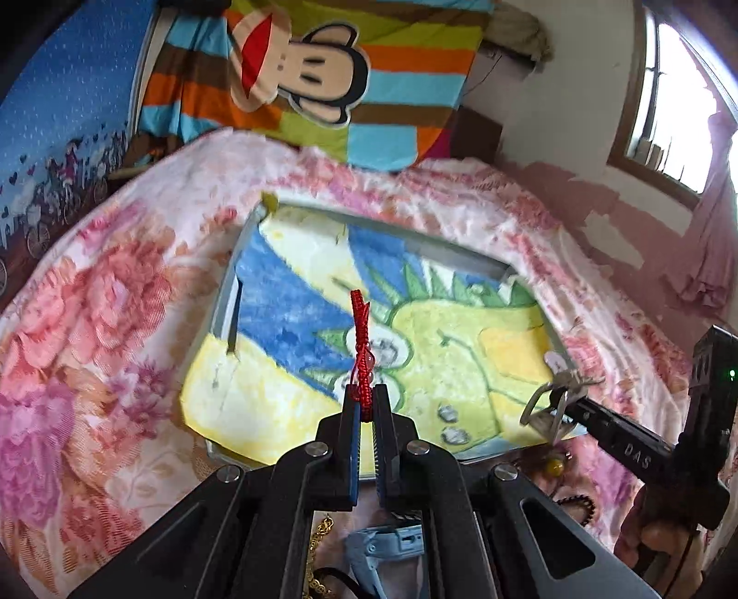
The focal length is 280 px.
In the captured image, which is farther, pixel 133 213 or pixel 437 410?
pixel 133 213

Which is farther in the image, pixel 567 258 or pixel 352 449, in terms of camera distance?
pixel 567 258

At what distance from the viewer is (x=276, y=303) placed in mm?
214

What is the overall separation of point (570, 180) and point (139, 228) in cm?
160.3

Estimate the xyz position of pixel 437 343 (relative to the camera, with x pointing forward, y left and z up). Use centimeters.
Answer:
(25.4, -6.7, -2.0)

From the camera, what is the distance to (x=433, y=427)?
193mm

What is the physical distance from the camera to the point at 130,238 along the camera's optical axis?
0.214 metres

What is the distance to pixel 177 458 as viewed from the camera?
0.121 metres

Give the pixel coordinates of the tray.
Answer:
[461, 258]

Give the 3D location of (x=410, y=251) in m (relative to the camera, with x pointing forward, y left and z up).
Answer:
(0.323, -0.054, 0.082)

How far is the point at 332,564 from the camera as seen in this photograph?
0.111m

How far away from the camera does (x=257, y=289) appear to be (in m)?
0.210

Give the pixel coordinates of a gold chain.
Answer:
(313, 543)

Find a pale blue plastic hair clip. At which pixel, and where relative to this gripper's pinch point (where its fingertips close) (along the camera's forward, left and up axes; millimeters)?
[392, 549], offset (-28, -14, -74)

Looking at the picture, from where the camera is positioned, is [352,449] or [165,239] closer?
[352,449]

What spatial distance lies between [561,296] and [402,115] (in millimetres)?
1050

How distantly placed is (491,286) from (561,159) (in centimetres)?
137.3

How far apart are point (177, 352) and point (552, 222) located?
1.273 metres

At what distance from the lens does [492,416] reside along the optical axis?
8.38 inches

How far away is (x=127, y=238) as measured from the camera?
0.213 meters
